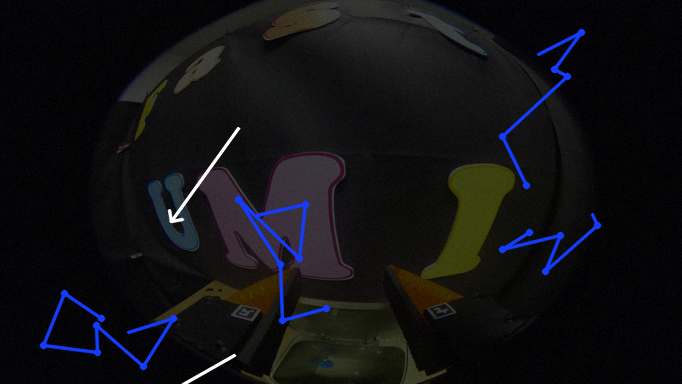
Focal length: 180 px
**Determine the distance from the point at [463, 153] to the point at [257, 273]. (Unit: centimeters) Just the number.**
56

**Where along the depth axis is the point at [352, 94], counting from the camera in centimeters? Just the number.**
22

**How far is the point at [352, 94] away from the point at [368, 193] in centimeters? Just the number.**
18

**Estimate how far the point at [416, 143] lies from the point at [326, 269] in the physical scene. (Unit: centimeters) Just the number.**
32

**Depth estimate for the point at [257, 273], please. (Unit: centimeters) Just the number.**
39

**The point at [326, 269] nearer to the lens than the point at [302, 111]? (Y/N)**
N.

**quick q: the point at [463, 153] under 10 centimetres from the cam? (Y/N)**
N.

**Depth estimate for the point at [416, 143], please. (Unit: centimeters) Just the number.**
23

